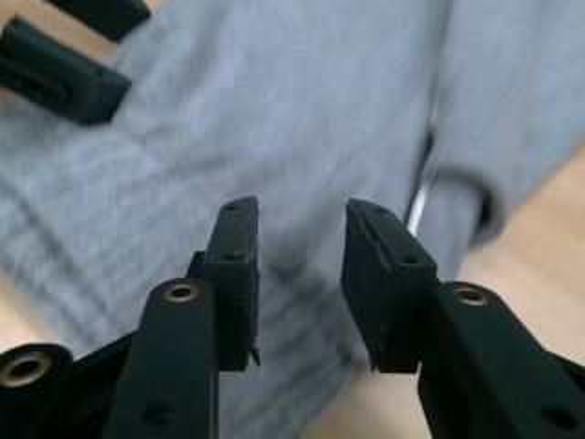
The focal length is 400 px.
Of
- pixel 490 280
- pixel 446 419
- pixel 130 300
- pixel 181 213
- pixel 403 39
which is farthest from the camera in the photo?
pixel 403 39

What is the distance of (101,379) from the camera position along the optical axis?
0.06 metres

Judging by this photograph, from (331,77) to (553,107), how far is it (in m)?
0.10

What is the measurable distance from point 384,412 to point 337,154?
8.7 centimetres

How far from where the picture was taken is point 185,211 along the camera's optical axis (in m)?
0.13

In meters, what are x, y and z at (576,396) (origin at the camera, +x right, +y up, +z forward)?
(0.035, -0.022, 0.051)

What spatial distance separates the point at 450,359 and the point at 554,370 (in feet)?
0.04

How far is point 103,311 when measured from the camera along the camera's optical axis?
0.335ft

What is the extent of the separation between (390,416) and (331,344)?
0.04m

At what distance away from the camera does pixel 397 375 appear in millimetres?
130

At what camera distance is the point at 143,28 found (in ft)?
0.56

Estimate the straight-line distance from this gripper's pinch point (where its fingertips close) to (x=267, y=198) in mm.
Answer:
25

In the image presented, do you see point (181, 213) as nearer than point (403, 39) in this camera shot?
Yes

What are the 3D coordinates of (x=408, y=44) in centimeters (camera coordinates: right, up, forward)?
(5.1, 7.7, 17.8)

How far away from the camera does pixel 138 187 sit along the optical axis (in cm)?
12.8

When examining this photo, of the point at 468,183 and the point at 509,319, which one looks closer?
the point at 509,319

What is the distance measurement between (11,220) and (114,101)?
0.191 ft

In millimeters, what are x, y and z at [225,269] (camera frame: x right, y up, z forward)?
(-12, -9, 71)

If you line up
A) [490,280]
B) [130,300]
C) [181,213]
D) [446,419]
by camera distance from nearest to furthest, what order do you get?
[446,419] < [130,300] < [181,213] < [490,280]

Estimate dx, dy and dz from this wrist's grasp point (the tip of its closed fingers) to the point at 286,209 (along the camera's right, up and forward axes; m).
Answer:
(-0.005, 0.010, 0.015)

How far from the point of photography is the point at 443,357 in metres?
0.07

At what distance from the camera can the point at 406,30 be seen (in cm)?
18.3

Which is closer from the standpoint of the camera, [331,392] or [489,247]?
[331,392]

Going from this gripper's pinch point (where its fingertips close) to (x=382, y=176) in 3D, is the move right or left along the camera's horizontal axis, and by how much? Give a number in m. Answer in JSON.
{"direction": "right", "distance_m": 0.028}

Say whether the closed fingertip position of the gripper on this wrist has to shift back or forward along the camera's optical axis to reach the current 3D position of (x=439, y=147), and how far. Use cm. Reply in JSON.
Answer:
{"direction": "forward", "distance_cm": 1.9}

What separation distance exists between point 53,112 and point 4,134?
2.1 centimetres

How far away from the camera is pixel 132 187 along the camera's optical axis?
0.13 metres
